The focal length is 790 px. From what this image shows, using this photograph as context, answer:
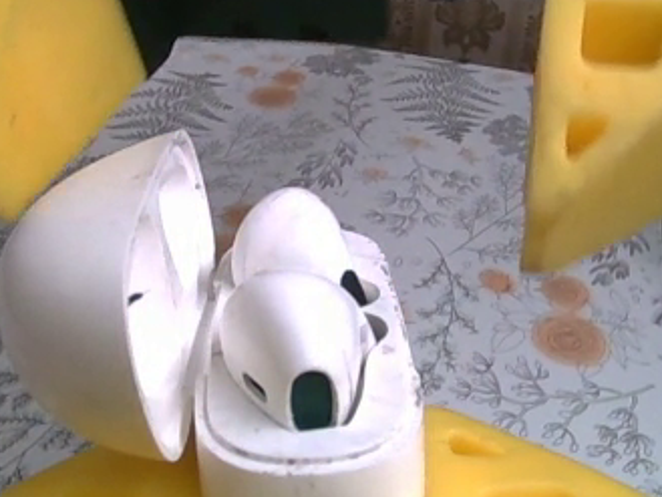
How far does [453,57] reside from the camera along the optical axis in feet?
2.576

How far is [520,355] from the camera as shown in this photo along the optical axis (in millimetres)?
421

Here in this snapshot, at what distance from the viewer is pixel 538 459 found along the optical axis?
78 millimetres

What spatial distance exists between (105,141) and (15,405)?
0.840ft

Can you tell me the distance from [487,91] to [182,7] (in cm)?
53.3

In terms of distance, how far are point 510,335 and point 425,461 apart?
1.203ft

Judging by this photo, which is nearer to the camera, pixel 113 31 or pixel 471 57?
pixel 113 31

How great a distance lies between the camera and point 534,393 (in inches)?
15.79

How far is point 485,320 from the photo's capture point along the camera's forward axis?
1.448 ft

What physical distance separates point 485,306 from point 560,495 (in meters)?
0.384

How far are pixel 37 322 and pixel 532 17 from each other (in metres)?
0.744

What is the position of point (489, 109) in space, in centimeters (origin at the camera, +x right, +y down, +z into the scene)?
(13.2, -11.6, 64.8)

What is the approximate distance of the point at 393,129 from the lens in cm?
61.3

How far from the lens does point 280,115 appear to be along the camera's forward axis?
624 mm

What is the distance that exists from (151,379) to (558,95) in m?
0.063

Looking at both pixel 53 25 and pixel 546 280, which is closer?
pixel 53 25

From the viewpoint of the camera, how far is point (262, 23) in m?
0.175

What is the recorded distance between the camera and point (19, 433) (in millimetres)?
364

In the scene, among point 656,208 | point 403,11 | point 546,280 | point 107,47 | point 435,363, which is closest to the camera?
point 656,208

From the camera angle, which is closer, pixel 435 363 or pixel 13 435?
pixel 13 435

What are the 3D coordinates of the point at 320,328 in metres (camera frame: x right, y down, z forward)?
(-0.001, 0.007, 0.067)

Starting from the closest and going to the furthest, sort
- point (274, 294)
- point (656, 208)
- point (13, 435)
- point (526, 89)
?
1. point (274, 294)
2. point (656, 208)
3. point (13, 435)
4. point (526, 89)

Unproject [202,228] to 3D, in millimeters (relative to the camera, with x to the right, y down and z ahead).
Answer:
(-15, -2, 88)
